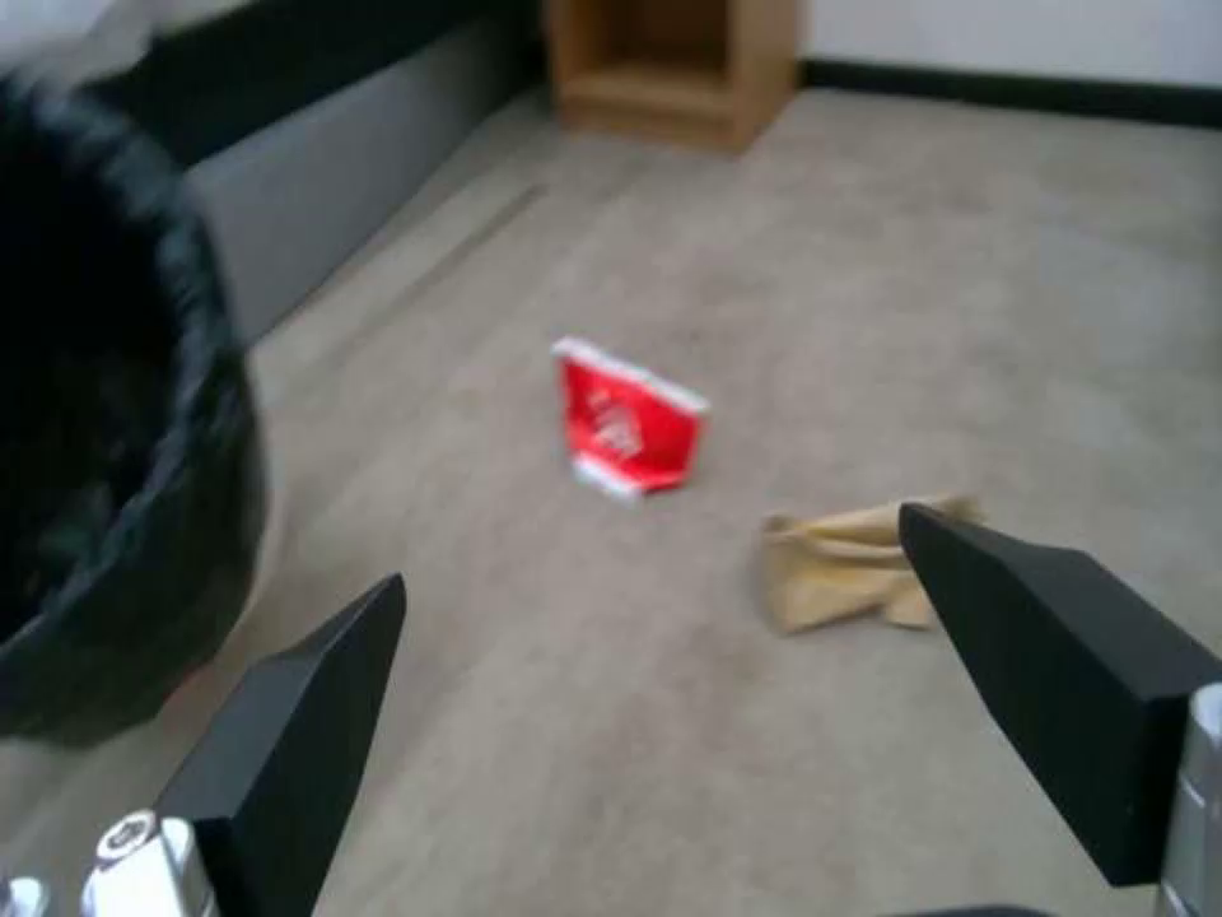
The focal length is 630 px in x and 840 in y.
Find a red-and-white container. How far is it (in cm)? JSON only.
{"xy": [634, 422], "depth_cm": 61.0}
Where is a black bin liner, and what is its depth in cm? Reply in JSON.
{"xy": [163, 533], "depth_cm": 30.8}
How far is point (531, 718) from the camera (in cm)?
48.6
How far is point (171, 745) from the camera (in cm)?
50.2
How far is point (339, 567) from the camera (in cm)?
60.3
